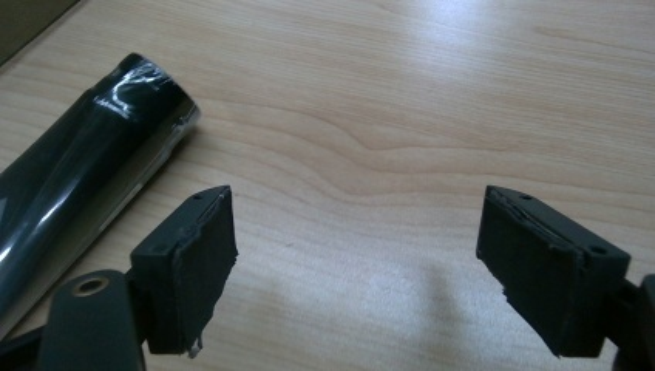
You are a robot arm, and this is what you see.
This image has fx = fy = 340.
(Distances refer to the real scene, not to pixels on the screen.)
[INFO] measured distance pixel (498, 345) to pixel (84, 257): 0.159 m
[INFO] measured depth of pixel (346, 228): 0.136 m
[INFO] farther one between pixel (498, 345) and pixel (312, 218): pixel (312, 218)
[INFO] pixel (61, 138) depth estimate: 0.127 m
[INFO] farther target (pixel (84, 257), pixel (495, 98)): pixel (495, 98)
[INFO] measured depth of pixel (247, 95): 0.176 m
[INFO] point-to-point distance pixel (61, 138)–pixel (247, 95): 0.083 m
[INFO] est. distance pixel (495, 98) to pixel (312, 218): 0.110 m
